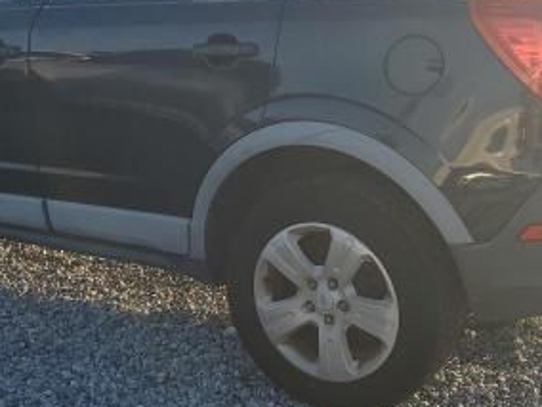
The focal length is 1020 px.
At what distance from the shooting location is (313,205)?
3328 millimetres

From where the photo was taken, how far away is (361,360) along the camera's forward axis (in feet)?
11.2

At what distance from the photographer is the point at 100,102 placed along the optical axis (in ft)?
12.4

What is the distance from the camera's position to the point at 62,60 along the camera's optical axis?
386cm

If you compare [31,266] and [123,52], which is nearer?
[123,52]

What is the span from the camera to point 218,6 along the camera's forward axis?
3.49 metres

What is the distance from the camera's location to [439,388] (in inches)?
144

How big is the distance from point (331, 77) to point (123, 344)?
1.48 m

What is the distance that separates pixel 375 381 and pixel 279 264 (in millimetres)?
489

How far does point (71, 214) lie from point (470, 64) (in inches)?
69.1

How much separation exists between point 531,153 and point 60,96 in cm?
183

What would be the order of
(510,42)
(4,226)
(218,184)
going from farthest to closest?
(4,226), (218,184), (510,42)

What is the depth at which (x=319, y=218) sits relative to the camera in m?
3.33

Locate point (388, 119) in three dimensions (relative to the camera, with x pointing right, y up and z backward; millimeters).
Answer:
(359, 258, -3130)

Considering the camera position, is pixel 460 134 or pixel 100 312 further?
pixel 100 312

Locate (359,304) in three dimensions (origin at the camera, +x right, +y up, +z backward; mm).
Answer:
(286, -325, -3323)

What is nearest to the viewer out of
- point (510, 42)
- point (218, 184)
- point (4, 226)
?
point (510, 42)

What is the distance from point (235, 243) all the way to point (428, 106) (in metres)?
0.87

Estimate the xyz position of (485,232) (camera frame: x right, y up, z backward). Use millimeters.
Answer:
(643, -84, -3087)

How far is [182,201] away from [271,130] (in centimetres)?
52

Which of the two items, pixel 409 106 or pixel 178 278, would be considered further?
pixel 178 278

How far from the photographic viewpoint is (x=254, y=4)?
341 cm

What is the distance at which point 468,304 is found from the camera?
3.29 m
